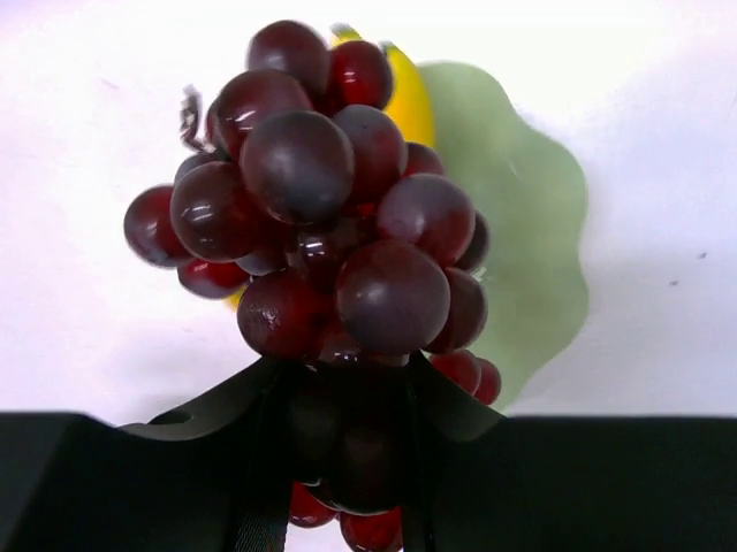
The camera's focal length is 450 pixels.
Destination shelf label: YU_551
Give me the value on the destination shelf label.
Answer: The destination shelf label is YU_551.
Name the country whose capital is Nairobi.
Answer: Nairobi is the capital of Kenya.
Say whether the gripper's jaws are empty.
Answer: No, they aren't empty.
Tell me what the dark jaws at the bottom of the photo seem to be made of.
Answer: They seem to be made of black plastic or rubber.
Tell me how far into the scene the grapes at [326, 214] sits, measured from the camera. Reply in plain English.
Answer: The grapes at [326, 214] lies at roughly 3.9 in from the camera.
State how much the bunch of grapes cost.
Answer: The photo can't show what the grapes cost, so I can't tell.
